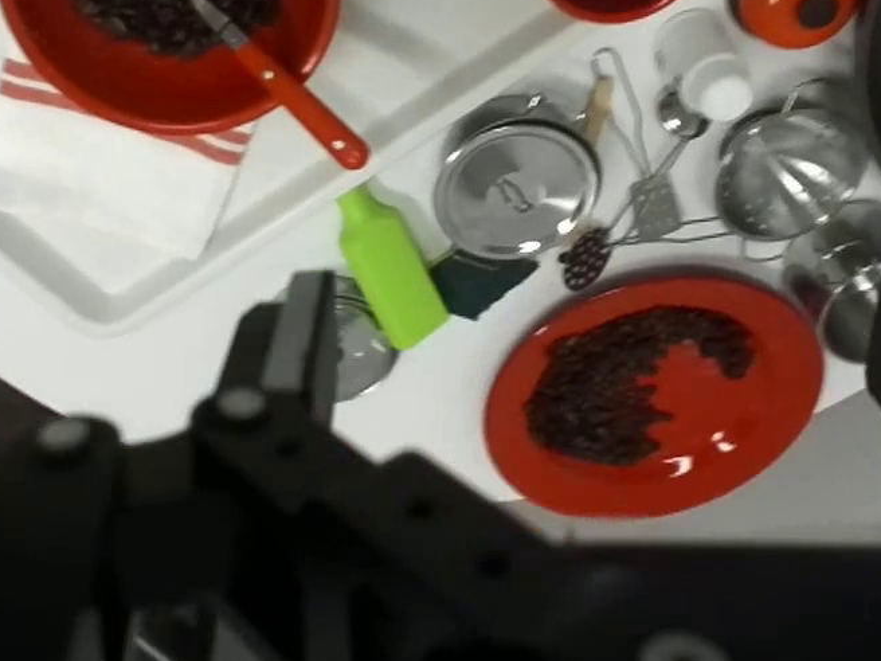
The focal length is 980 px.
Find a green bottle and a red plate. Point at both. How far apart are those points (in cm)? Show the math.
Green bottle: at (388, 268), depth ≈ 57.9 cm
Red plate: at (519, 384), depth ≈ 66.9 cm
Difference across the image ≈ 12.2 cm
Depth difference = 66.9 - 57.9 = 9.0 cm
Straight-line distance = sqrt(difference across the image^2 + depth difference^2) = sqrt(12.2^2 + 9.0^2) = 15.2 cm
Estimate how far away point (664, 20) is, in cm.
56.1
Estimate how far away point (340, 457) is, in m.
0.105
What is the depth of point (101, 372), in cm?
67.9
